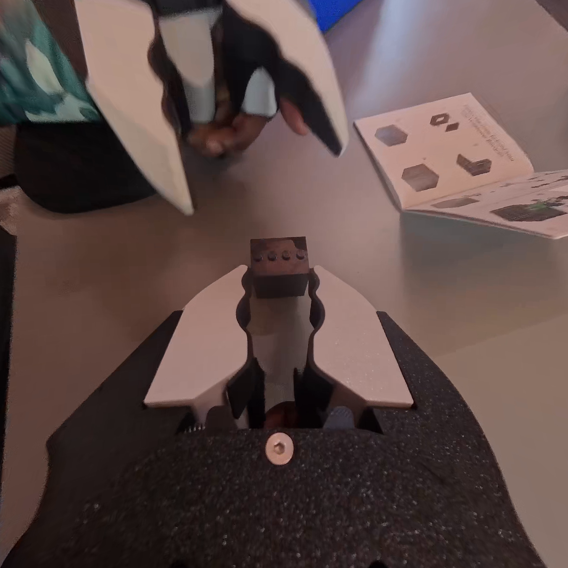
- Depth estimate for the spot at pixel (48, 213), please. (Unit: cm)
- approximately 19.3cm
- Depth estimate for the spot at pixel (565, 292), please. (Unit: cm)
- approximately 17.0cm
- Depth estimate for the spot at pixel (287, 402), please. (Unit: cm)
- approximately 15.0cm
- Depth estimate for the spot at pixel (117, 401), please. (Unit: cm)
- approximately 6.2cm
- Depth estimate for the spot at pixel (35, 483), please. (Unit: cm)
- approximately 13.8cm
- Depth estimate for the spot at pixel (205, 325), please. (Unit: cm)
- approximately 8.6cm
